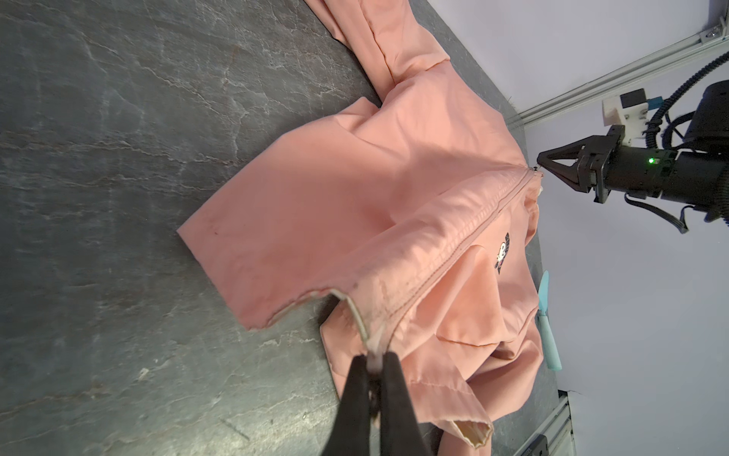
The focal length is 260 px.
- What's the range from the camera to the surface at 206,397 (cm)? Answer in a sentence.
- The surface at 206,397 lies at roughly 16.0 cm from the camera.
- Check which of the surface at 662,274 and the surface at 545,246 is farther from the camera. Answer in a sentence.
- Of the surface at 662,274 and the surface at 545,246, the one farther from the camera is the surface at 545,246.
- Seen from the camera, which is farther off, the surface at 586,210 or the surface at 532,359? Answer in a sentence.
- In terms of distance to the camera, between the surface at 586,210 and the surface at 532,359 the larger belongs to the surface at 586,210.
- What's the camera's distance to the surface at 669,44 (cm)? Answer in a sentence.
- The z-distance from the camera to the surface at 669,44 is 57.4 cm.
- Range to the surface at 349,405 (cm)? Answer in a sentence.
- The surface at 349,405 is at a depth of 6.4 cm.
